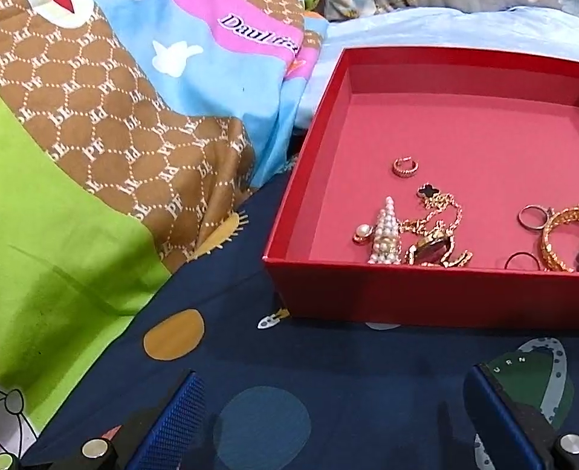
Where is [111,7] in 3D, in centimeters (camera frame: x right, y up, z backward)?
(-18.0, 22.4, -28.5)

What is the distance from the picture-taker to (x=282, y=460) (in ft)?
0.40

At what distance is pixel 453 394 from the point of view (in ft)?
0.43

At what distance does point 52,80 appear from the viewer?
221 millimetres

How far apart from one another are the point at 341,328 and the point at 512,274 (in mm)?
83

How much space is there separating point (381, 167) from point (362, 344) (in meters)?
0.13

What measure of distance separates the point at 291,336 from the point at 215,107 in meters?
0.22

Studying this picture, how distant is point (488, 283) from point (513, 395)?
0.162 ft

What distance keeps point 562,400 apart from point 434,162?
177 mm

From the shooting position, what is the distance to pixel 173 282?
228mm

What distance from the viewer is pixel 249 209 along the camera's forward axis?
27.8 centimetres

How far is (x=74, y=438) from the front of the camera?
0.14 m

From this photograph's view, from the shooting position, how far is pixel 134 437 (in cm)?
7.5

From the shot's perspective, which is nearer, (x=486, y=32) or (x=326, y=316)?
(x=326, y=316)

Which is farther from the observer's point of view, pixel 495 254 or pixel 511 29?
pixel 511 29

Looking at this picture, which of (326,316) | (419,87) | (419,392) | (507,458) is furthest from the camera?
(419,87)

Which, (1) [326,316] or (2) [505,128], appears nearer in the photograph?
(1) [326,316]

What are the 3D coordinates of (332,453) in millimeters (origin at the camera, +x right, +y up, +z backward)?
(15, -82, -122)

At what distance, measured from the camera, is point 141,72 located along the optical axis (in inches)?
11.87

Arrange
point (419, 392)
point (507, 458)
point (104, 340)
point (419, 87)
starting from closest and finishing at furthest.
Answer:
point (507, 458) < point (419, 392) < point (104, 340) < point (419, 87)

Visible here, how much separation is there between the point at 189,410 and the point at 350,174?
0.19m

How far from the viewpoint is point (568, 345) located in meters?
0.13

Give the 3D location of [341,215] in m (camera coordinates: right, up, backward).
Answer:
(0.032, 0.012, -0.226)
